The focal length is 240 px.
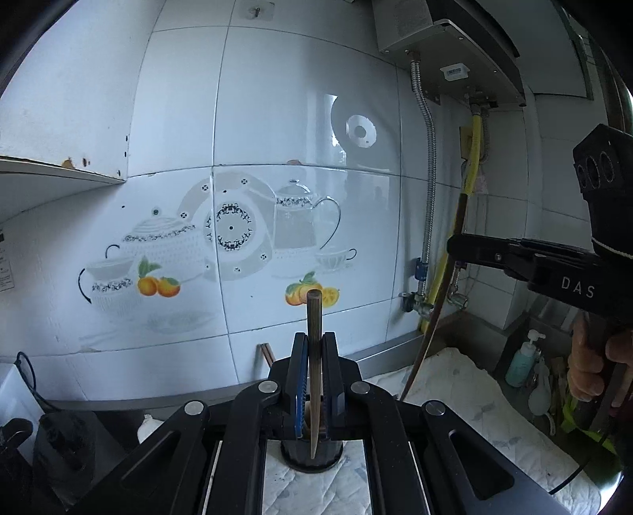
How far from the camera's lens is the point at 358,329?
482 mm

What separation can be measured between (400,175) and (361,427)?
1.479 ft

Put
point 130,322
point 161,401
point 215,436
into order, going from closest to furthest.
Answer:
point 215,436 < point 130,322 < point 161,401

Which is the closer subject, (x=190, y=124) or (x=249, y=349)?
(x=190, y=124)

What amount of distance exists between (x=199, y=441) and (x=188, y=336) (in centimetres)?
32.2

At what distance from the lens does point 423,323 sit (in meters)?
0.57

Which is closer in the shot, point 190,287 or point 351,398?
point 351,398

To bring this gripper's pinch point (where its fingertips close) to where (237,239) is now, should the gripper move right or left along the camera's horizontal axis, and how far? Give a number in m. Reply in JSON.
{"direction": "left", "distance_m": 0.110}

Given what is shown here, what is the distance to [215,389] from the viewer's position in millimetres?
374

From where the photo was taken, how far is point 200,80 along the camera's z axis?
22.7cm

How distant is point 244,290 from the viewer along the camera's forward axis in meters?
0.35

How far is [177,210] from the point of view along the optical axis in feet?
0.91

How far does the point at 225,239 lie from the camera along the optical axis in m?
0.32

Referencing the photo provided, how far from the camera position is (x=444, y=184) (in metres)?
0.48

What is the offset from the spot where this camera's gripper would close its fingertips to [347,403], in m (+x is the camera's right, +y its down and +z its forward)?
(0.011, 0.010, -0.055)

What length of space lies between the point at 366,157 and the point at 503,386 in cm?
67.2

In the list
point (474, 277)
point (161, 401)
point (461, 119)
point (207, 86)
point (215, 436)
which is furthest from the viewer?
point (474, 277)

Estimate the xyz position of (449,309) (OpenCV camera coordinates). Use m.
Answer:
(0.382, 0.101, 0.625)

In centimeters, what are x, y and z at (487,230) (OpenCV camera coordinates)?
(47.6, -12.3, 55.1)

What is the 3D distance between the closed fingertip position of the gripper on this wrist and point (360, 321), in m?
0.36

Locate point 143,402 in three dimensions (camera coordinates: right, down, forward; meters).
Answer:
(-0.307, 0.224, 0.305)

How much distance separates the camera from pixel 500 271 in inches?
20.88

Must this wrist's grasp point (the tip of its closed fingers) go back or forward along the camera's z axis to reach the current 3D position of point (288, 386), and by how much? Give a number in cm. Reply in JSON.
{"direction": "back", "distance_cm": 4.8}

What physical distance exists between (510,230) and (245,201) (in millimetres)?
629

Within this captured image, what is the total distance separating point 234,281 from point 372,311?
280 millimetres

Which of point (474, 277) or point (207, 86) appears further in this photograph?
point (474, 277)

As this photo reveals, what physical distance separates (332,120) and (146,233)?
322mm
